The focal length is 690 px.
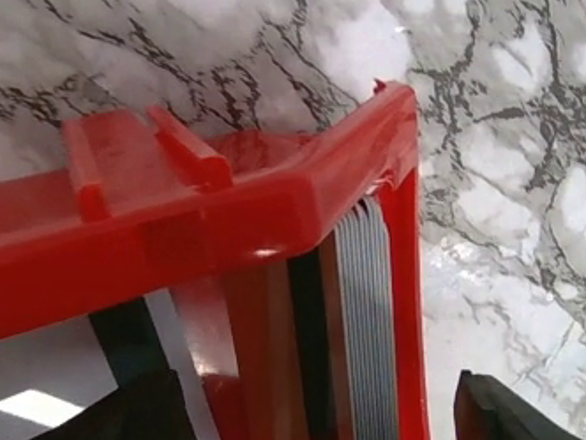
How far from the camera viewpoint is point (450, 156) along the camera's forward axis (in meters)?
0.181

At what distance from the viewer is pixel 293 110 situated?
16.4cm

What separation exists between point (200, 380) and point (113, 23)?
0.085m

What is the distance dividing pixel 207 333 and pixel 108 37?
7.1cm

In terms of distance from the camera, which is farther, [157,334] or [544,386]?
[544,386]

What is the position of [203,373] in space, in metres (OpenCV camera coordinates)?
(-0.022, 0.039, 0.174)

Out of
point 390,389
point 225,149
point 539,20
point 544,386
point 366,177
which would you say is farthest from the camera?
point 544,386

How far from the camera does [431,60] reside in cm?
17.2

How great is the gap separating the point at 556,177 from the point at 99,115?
0.406 ft

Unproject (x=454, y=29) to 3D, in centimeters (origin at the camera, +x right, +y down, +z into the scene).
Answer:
(3.9, -4.6, 17.1)

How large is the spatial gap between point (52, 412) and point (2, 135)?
0.207 feet

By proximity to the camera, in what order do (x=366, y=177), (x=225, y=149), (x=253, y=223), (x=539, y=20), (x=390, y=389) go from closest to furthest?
1. (x=253, y=223)
2. (x=366, y=177)
3. (x=390, y=389)
4. (x=225, y=149)
5. (x=539, y=20)

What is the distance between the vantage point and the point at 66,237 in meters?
0.077

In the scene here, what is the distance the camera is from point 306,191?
0.086m

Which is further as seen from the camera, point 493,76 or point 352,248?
point 493,76

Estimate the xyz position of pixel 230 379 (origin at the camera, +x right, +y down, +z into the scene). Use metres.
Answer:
(-0.016, 0.041, 0.178)

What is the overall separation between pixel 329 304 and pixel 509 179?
0.293ft

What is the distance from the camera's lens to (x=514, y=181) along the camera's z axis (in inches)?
7.48

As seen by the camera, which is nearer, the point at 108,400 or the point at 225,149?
the point at 108,400

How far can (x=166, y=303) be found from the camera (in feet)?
0.539

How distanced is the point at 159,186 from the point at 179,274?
0.53 inches

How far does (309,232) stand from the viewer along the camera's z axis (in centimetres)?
8.7

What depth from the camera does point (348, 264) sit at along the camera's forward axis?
0.116 m
